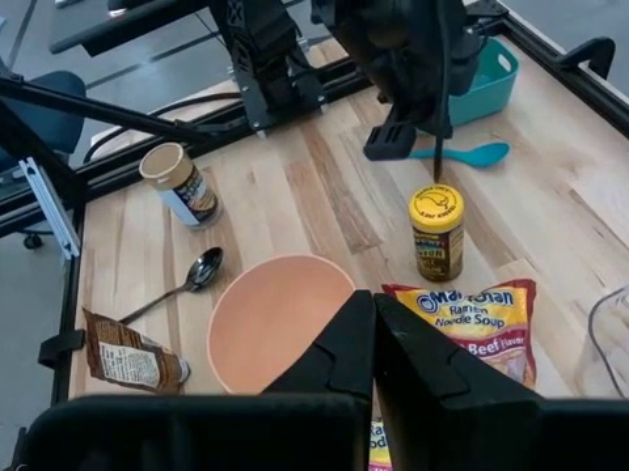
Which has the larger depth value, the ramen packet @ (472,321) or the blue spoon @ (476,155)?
The blue spoon.

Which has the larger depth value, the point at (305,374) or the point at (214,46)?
The point at (214,46).

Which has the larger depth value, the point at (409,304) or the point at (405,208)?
The point at (405,208).

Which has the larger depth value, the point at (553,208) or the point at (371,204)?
The point at (371,204).

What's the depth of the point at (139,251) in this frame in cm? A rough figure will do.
60 centimeters.

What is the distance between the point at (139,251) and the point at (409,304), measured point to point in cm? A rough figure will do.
39 centimeters.

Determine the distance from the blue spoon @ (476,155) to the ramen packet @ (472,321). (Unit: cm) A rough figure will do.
26 centimeters.

